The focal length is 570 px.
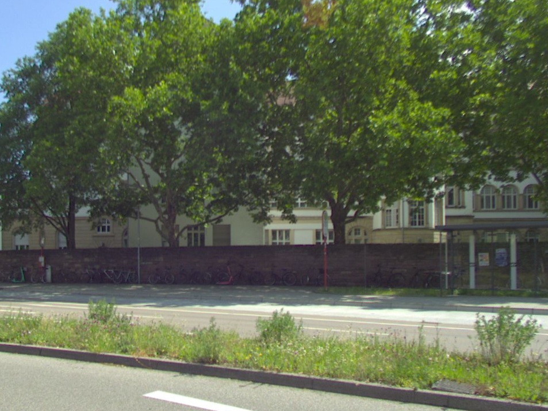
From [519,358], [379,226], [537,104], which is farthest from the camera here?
[379,226]

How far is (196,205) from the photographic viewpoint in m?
39.9

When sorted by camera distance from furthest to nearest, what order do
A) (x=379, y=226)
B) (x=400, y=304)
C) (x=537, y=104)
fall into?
(x=379, y=226)
(x=537, y=104)
(x=400, y=304)

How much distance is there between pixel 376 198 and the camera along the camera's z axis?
26.1 m

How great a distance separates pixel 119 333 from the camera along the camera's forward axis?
8703 mm

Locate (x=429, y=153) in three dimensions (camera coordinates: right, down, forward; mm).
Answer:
(5789, -1879, 23897)

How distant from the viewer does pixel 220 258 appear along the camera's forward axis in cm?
3299

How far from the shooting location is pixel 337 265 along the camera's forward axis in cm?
3145

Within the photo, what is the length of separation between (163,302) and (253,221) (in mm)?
16560

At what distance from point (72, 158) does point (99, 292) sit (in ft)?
24.1

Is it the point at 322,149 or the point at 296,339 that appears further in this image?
the point at 322,149

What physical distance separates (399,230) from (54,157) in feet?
124

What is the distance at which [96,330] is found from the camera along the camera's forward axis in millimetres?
8088

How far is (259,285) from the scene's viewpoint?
3202 cm

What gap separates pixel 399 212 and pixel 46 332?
52069 millimetres

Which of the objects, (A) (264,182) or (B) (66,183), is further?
(A) (264,182)

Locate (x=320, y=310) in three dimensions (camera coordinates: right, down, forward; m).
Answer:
(1.49, 3.41, 19.56)

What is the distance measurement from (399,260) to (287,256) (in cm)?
564

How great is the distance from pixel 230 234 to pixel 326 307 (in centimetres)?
2460

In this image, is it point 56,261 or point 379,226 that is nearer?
point 56,261

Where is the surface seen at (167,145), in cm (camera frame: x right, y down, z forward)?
(-491, -270, 2618)

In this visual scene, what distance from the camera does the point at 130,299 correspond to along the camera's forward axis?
25.3 metres

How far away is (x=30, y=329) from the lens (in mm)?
9112
